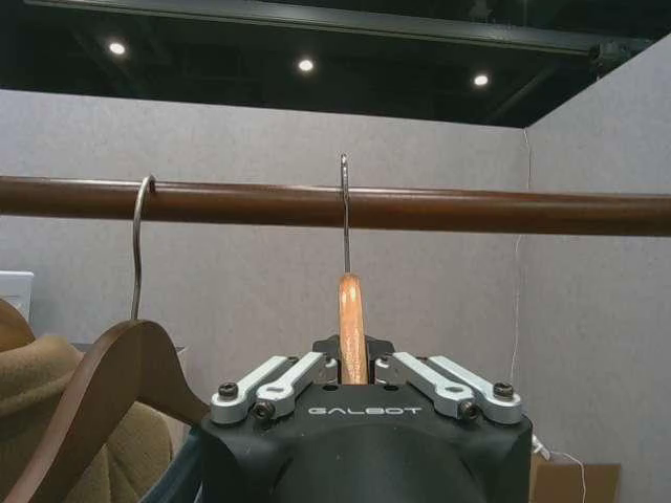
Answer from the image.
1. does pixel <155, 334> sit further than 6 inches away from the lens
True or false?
True
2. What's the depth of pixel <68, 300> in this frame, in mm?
About 1488 millimetres.
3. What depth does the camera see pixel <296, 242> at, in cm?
Depth: 162.7 centimetres.
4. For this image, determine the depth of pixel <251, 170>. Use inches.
Close to 62.9 inches.
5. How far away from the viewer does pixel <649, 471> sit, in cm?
Its depth is about 91.2 centimetres.
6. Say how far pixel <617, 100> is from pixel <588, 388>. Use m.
It's about 0.763 metres.
